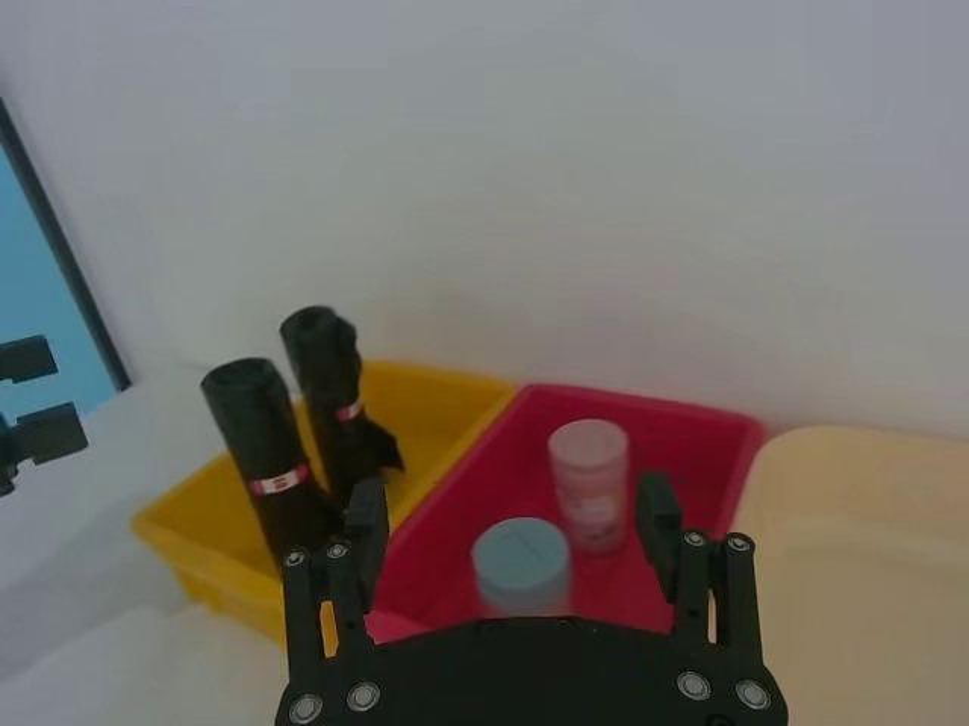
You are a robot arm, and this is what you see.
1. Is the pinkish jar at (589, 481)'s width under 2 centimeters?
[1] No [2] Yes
1
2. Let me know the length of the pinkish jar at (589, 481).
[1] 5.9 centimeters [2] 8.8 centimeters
2
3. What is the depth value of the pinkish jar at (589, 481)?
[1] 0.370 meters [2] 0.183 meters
1
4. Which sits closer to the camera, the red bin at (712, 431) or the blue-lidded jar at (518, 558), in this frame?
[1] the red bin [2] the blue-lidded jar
2
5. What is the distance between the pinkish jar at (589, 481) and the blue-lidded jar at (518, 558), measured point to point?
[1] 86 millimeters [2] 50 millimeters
1
